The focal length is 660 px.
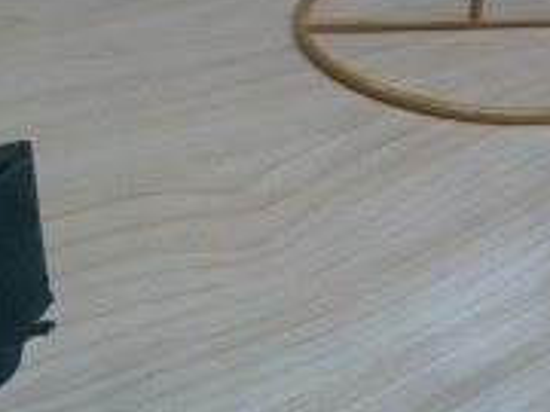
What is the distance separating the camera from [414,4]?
0.309 metres

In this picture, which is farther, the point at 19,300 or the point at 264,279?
the point at 264,279

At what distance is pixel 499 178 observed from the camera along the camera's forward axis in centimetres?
20.7

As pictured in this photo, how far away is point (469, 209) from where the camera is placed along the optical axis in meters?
0.196

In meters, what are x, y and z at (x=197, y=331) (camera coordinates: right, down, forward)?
(-0.019, 0.030, 0.164)

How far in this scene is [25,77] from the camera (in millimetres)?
261

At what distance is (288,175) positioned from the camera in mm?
210

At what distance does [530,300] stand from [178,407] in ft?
0.296

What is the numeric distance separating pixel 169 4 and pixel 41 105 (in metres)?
0.098

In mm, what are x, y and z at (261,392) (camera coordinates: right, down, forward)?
(-3, 41, 151)

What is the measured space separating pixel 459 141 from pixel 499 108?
2.5 cm

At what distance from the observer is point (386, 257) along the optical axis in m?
0.182

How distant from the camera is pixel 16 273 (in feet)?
0.272

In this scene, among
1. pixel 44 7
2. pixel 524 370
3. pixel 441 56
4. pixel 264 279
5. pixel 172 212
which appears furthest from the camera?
pixel 44 7

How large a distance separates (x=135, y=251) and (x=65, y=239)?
0.021 metres

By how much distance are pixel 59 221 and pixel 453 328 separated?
0.114 meters

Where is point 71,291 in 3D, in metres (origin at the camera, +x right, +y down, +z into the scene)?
(-0.052, 0.022, 0.174)

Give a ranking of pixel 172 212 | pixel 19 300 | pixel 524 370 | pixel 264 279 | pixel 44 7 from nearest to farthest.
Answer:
pixel 19 300
pixel 524 370
pixel 264 279
pixel 172 212
pixel 44 7

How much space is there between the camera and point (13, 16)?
30.4cm

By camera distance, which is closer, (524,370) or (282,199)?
(524,370)

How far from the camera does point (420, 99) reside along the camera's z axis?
23.7cm

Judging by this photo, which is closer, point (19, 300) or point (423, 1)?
point (19, 300)
